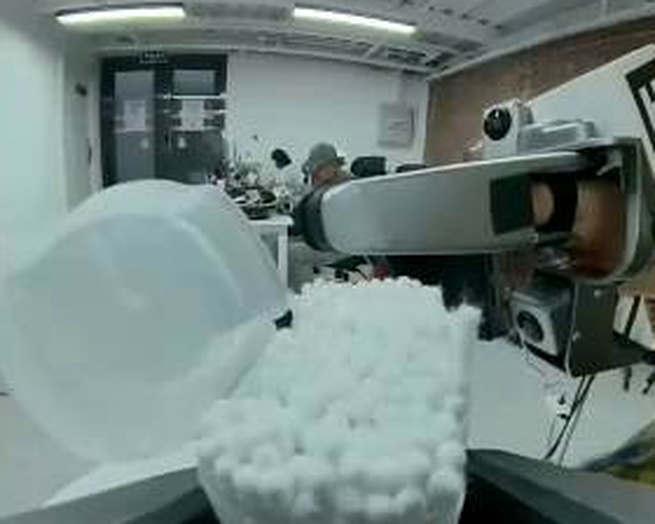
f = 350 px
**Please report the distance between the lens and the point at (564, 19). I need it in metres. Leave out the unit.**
2.569

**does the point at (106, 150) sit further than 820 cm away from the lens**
no

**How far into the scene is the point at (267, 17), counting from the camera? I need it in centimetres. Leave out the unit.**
368.6

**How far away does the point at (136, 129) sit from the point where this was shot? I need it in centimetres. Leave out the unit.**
477.8

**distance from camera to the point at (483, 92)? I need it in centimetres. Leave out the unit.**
392.7

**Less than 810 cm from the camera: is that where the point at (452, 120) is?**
yes

